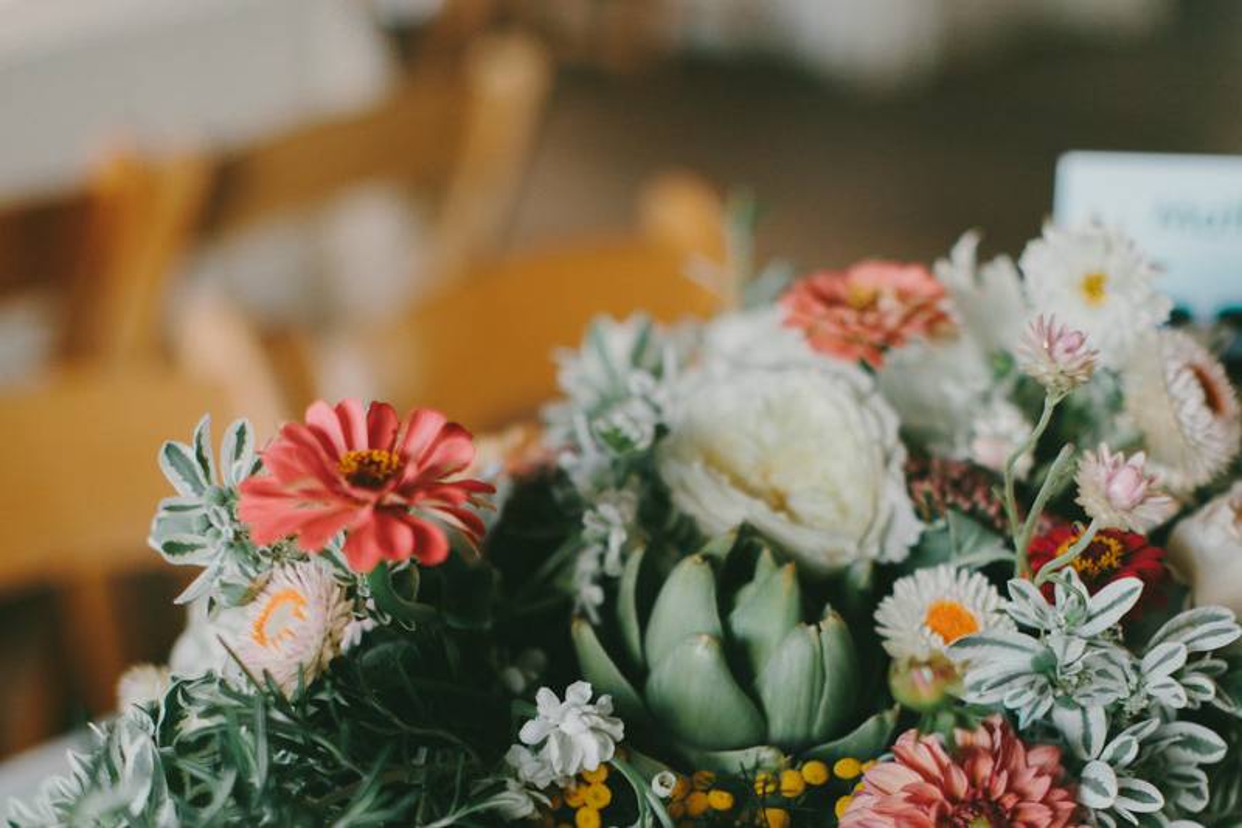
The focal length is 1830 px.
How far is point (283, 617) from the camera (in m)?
0.525
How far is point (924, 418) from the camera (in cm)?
64.1
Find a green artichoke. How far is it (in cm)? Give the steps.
Position in the image: (728, 661)
Edges: (576, 620), (890, 723)
Apparent size = sqrt((890 - 576)**2 + (723 - 620)**2) = 330 px
Real size ~ 9.9 cm
Depth = focal length * real size / apparent size = 1830 * 9.9 / 330 = 54.9 cm
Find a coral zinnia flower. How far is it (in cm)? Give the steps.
Position in the image: (365, 483)
Edges: (241, 487), (486, 483)
Apparent size = sqrt((486 - 241)**2 + (487 - 483)**2) = 245 px
Real size ~ 6.8 cm
Depth = focal length * real size / apparent size = 1830 * 6.8 / 245 = 50.8 cm
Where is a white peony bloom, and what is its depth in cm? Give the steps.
Position in the image: (790, 460)
Edges: (673, 407), (921, 525)
Apparent size = sqrt((921 - 673)**2 + (525 - 407)**2) = 275 px
Real size ~ 9.0 cm
Depth = focal length * real size / apparent size = 1830 * 9.0 / 275 = 59.9 cm
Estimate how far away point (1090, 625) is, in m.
0.512
